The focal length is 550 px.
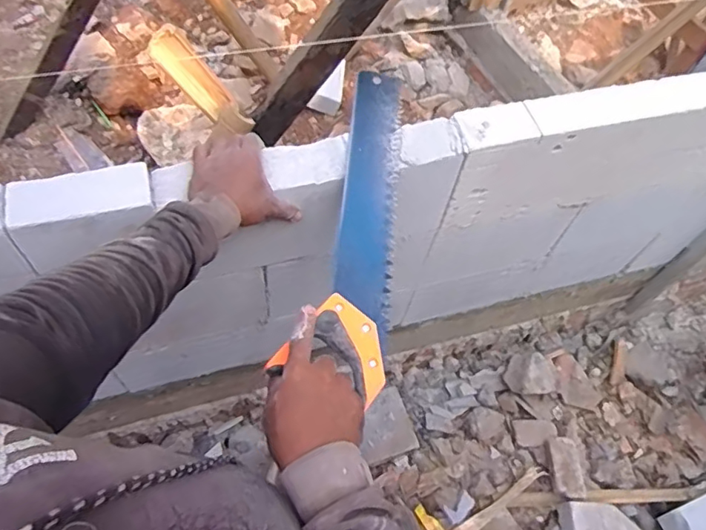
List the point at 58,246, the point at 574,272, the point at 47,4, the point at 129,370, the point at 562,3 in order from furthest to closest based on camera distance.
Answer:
the point at 562,3, the point at 47,4, the point at 574,272, the point at 129,370, the point at 58,246

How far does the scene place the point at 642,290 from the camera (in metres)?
1.598

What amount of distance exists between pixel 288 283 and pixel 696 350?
1434mm

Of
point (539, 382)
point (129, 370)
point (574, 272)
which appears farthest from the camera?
point (539, 382)

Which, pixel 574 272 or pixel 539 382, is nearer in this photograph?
pixel 574 272

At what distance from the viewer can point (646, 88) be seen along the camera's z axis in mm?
886

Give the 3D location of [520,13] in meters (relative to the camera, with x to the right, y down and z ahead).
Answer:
(0.718, -1.078, 2.364)

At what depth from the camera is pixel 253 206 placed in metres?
0.684

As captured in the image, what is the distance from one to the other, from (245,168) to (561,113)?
481mm

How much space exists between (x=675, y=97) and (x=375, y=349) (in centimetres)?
65.8

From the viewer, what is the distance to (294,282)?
0.965 metres

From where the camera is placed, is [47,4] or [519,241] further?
[47,4]

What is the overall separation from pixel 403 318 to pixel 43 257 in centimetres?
76.0

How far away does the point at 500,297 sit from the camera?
4.325 feet

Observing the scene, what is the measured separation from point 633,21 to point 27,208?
8.247ft

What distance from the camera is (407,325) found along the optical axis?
1.312 m

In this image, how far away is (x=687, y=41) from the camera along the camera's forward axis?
131.7cm

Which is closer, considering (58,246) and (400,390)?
(58,246)

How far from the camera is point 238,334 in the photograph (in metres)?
1.055

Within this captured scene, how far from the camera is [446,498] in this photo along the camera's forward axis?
1.451m

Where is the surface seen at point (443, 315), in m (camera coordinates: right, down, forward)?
(0.216, 0.120, 1.319)

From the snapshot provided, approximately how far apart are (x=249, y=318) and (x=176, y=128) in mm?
917

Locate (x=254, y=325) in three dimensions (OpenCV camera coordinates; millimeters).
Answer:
(-187, 115, 1050)
